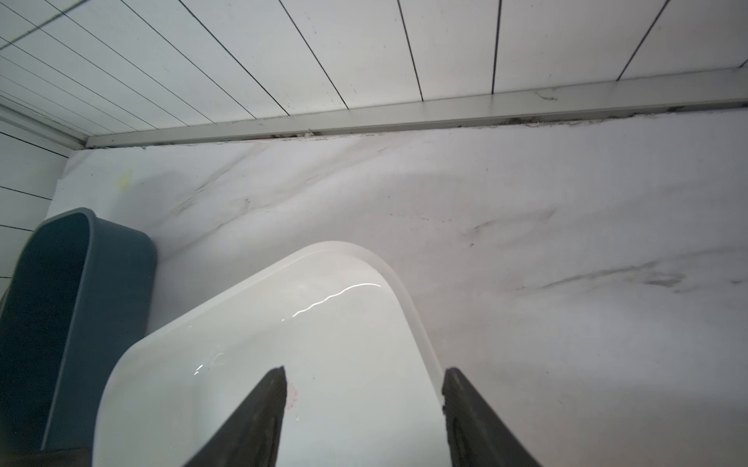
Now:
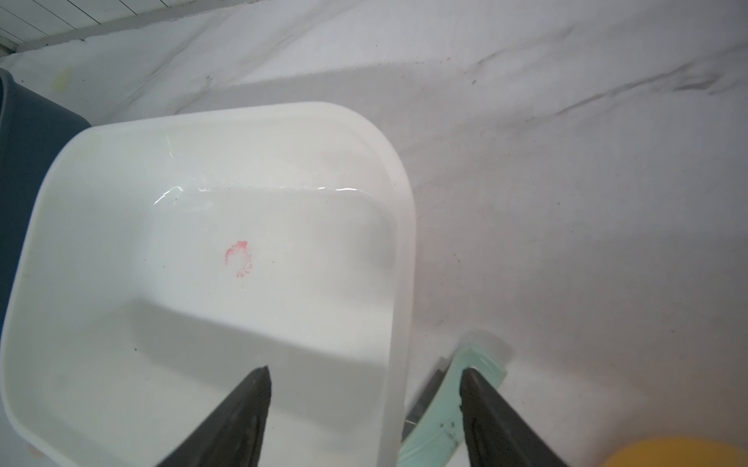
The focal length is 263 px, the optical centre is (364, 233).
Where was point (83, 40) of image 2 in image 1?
[144, 148]
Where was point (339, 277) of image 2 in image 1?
[354, 413]
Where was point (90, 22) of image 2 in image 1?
[150, 128]
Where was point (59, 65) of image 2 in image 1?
[122, 166]
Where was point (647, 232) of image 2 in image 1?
[627, 416]
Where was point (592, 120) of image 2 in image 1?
[574, 298]
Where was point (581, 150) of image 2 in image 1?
[566, 325]
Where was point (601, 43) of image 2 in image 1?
[579, 227]
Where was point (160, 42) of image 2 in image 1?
[208, 161]
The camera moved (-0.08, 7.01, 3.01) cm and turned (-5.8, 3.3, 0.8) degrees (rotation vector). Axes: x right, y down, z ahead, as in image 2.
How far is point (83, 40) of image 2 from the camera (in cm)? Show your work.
Same point in image 1: (144, 148)
Lens distortion: small, but non-square pixels can throw off triangulation
Depth ≈ 31.4 cm
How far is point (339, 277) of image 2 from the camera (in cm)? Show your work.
Same point in image 1: (354, 413)
Lens distortion: small, but non-square pixels can throw off triangulation
Depth ≈ 15.4 cm
